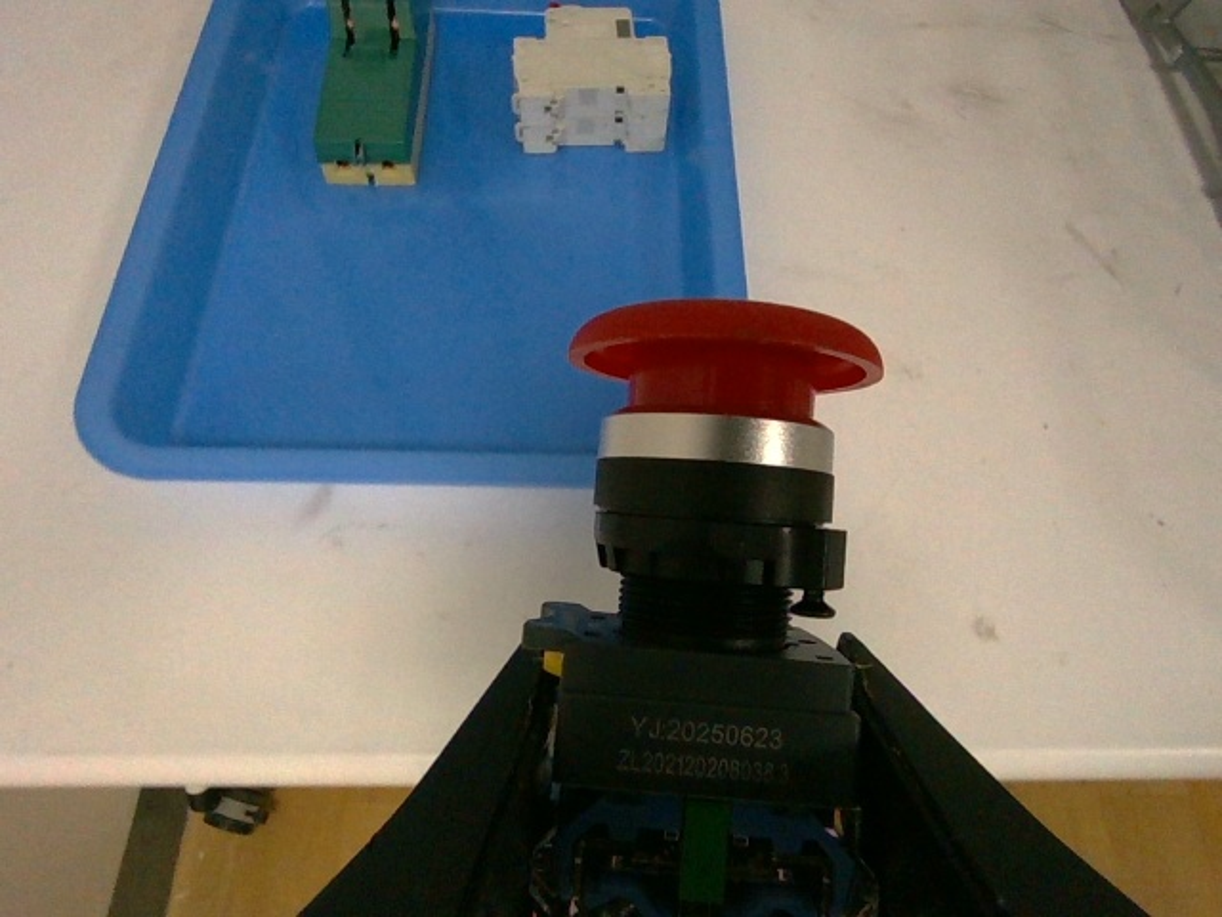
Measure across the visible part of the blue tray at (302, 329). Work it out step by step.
True span ~ 25.8 cm
Opposite edges: (130, 242), (739, 242)
Span in pixels = 739 - 130 = 609 px
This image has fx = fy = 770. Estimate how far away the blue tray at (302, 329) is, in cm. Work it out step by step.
Depth = focal length * true span / span in pixels = 770 * 25.8 / 609 = 32.6 cm
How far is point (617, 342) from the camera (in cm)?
8.3
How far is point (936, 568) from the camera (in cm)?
30.9
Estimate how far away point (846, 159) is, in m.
0.401
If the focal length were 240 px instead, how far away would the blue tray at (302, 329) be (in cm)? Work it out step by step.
Depth = focal length * true span / span in pixels = 240 * 25.8 / 609 = 10.2 cm
